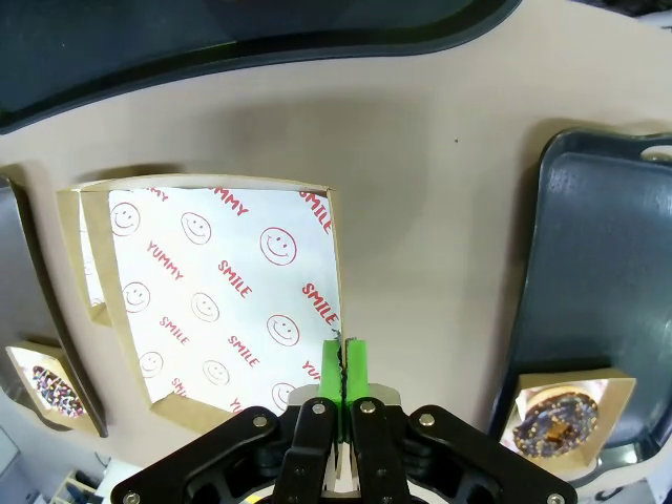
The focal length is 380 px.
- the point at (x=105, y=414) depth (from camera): 0.45 metres.
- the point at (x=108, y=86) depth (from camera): 0.26 metres.
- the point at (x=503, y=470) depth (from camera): 0.07 metres.
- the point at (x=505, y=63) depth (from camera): 0.23 metres.
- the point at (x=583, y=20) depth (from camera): 0.20 metres.
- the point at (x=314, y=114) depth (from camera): 0.26 metres.
